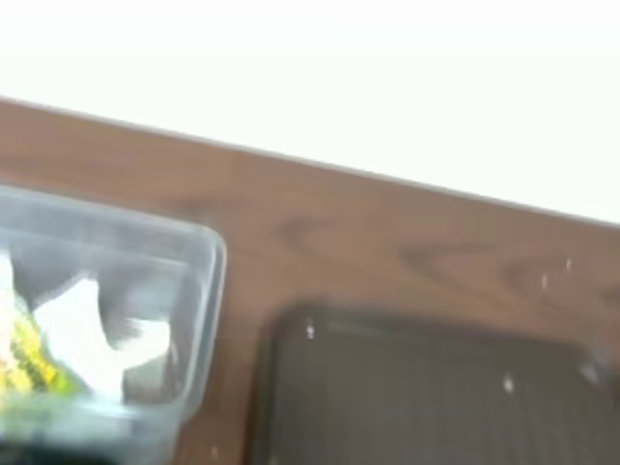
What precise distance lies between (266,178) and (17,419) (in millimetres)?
320

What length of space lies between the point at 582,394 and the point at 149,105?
43.9 centimetres

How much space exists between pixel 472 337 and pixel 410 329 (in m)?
0.05

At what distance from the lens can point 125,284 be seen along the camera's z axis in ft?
1.44

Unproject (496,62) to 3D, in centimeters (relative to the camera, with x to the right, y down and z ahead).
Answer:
(15.8, -14.3, 55.6)

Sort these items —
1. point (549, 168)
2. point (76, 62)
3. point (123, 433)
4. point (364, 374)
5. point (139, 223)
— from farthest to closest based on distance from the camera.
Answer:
point (549, 168), point (76, 62), point (364, 374), point (139, 223), point (123, 433)

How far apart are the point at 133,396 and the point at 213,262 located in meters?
0.10

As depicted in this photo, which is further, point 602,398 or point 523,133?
point 523,133

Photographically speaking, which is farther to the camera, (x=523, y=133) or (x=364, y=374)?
(x=523, y=133)

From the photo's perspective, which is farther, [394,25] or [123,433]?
[394,25]

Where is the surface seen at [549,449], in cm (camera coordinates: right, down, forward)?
(17.2, 15.6, 46.4)

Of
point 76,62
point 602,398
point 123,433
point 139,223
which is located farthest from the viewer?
point 76,62

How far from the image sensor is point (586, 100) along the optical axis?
57.6 cm

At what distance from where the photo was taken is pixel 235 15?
0.54 m

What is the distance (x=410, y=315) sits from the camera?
517 mm

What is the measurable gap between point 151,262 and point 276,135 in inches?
9.16

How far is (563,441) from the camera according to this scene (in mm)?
471

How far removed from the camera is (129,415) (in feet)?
1.04

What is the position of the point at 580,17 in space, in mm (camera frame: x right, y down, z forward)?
(217, -172, 525)

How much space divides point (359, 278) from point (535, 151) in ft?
0.71

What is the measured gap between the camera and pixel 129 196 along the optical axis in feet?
1.80

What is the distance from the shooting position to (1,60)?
0.58 metres

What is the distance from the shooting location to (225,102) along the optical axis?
0.60m
